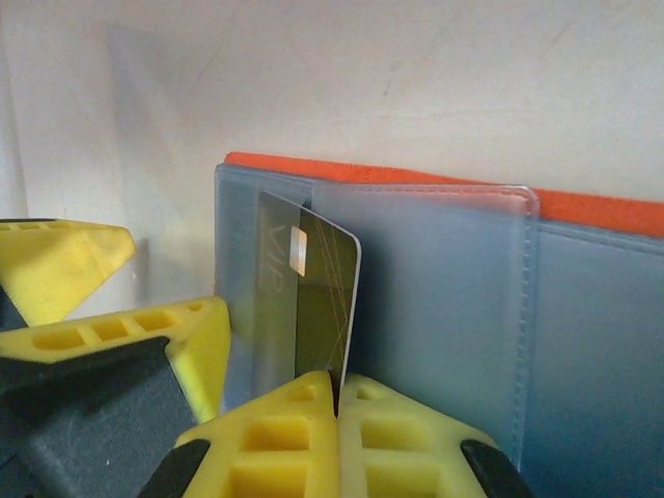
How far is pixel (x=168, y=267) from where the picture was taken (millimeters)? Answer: 192
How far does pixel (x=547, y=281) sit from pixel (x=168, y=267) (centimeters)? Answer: 16.8
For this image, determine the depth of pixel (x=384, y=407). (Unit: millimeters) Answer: 75
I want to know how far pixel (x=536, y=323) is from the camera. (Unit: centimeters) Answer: 6.8
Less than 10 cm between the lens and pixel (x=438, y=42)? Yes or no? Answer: Yes.
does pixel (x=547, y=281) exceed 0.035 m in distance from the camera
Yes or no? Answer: Yes.
